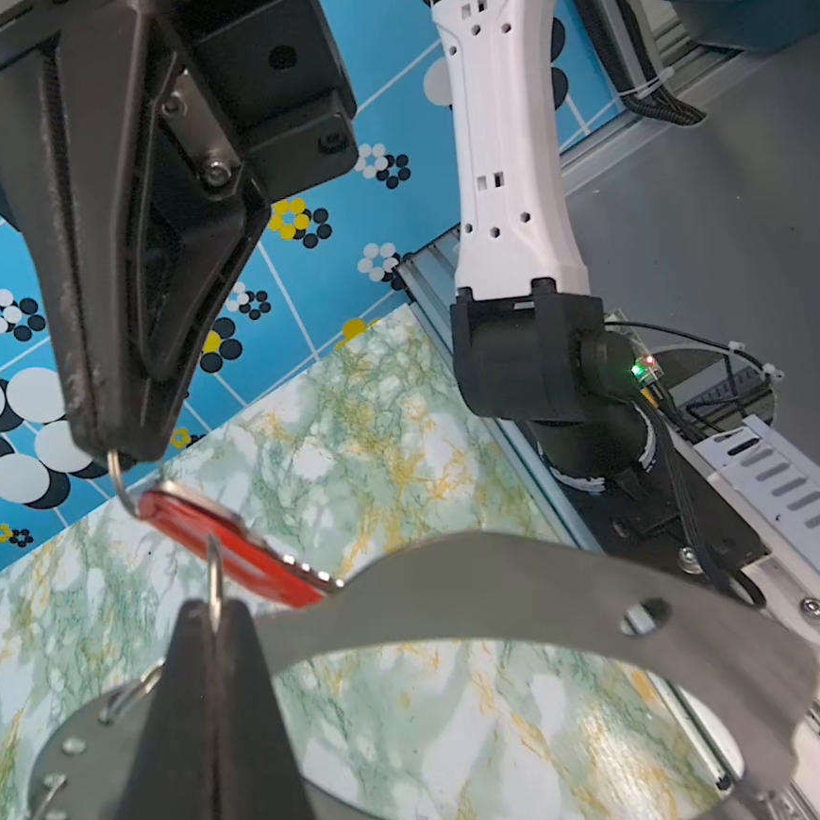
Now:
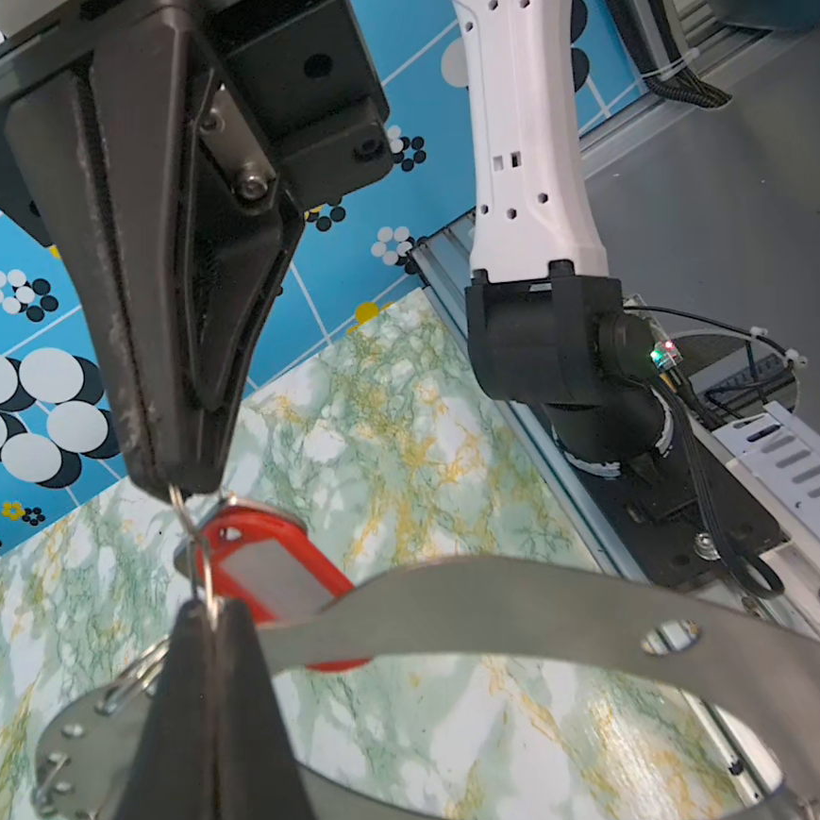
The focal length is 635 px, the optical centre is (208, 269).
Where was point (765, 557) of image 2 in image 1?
[747, 570]
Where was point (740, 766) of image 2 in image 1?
[726, 780]
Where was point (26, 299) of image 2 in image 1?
[14, 318]
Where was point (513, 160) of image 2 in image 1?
[496, 180]
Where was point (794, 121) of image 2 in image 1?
[766, 138]
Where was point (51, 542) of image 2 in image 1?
[39, 564]
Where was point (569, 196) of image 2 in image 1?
[550, 215]
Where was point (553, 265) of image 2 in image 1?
[535, 283]
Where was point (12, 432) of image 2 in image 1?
[0, 453]
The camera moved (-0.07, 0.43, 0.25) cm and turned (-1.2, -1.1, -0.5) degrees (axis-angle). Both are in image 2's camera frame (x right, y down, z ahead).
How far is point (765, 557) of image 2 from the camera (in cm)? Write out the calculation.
Same point in image 1: (747, 570)
Lens distortion: small, but non-square pixels can throw off triangulation
Depth ≈ 33.3 cm
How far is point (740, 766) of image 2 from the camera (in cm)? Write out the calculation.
Same point in image 1: (726, 780)
Lens distortion: small, but non-square pixels can throw off triangulation
Depth ≈ 29.0 cm
